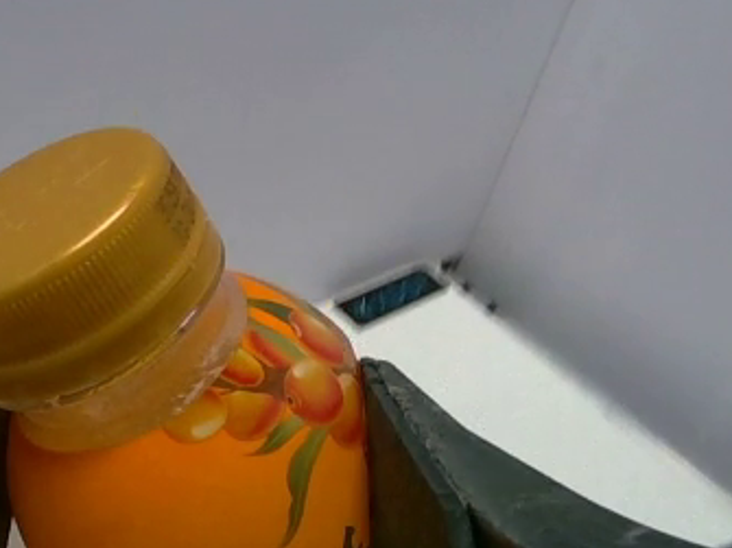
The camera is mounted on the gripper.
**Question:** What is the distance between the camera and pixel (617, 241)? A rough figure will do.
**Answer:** 0.71 meters

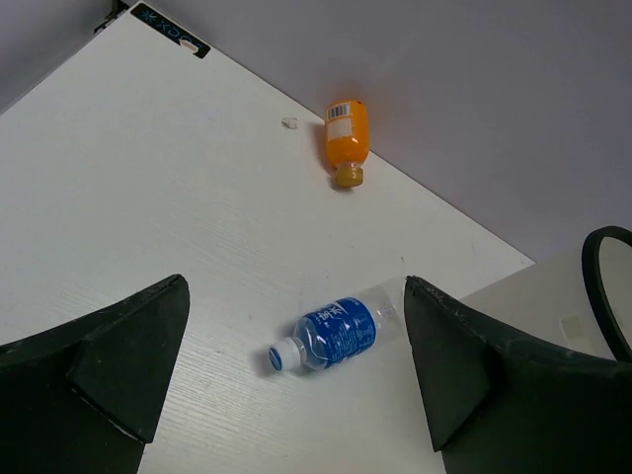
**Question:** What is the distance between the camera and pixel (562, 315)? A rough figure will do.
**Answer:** 0.34 meters

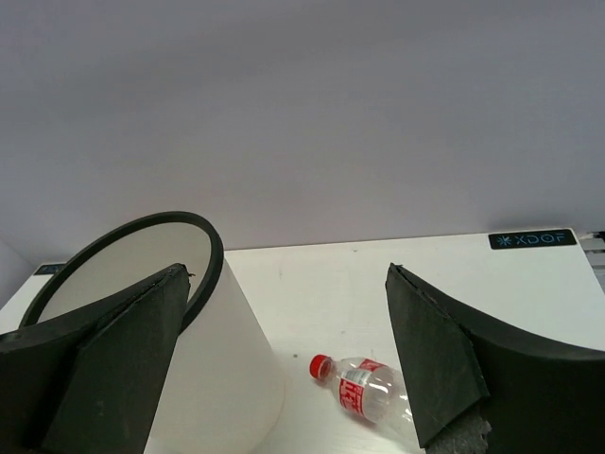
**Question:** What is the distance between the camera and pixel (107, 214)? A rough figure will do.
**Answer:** 0.72 meters

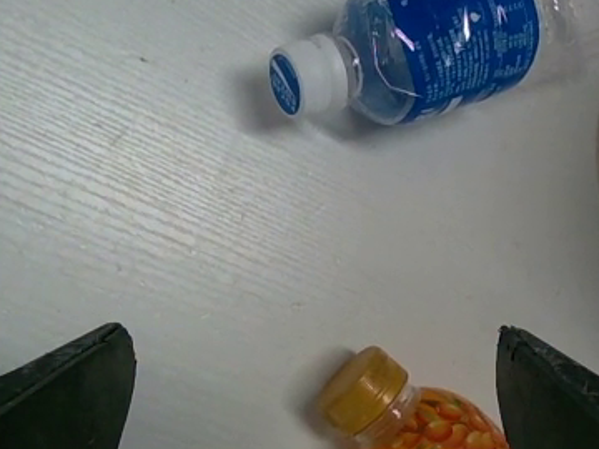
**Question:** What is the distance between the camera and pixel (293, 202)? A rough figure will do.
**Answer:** 0.30 meters

